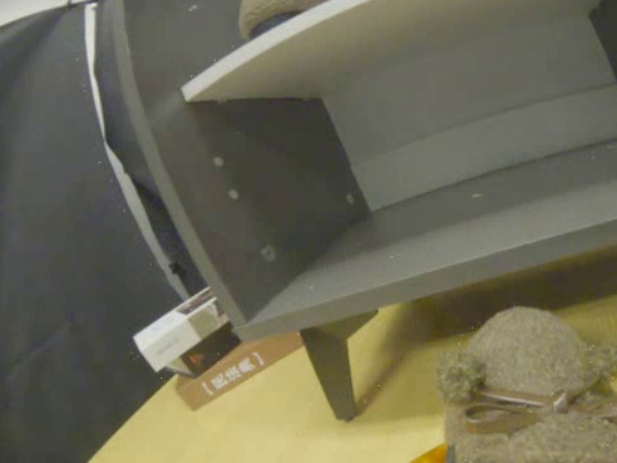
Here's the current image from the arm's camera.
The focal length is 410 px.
Tell me the distance from the viewpoint to the small white box at (x=179, y=330). [centimetres] Number only. -> 50
Give the depth of the brown box at (x=236, y=369) relative to the camera. [centimetres] Number only. -> 50
i need the depth for the grey shoe cabinet at (x=511, y=220)
[centimetres] Number only. -> 21
Is the distance from the camera to the spot at pixel (x=527, y=246) smaller than the distance from the camera to the spot at pixel (x=386, y=168)? Reply YES or NO. -> YES
What's the as-the-crow-flies distance from the spot at pixel (x=527, y=246) to the brown box at (x=236, y=369) (centimetres)? Number only. -> 43
Which is further into the scene, the spot at pixel (x=131, y=341) or the spot at pixel (x=433, y=370)? -> spot at pixel (x=131, y=341)
